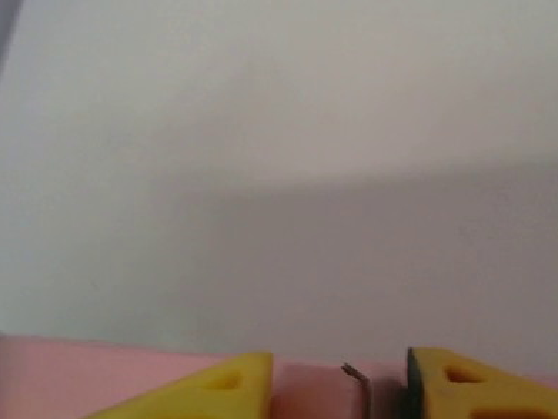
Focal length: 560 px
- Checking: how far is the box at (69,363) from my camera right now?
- 141 mm
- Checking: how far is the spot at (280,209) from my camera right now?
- 243 mm
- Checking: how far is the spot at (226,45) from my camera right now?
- 300 mm
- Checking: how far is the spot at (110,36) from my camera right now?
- 403 mm
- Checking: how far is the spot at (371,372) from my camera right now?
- 87 mm
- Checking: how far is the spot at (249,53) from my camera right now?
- 285 mm
